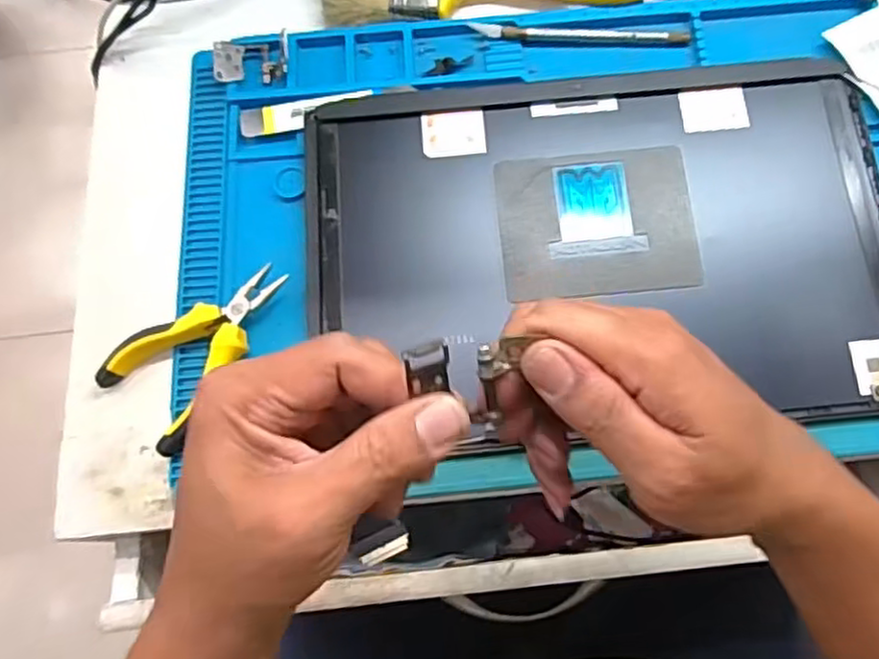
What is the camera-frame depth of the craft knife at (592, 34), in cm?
47.1
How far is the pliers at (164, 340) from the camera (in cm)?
40.2
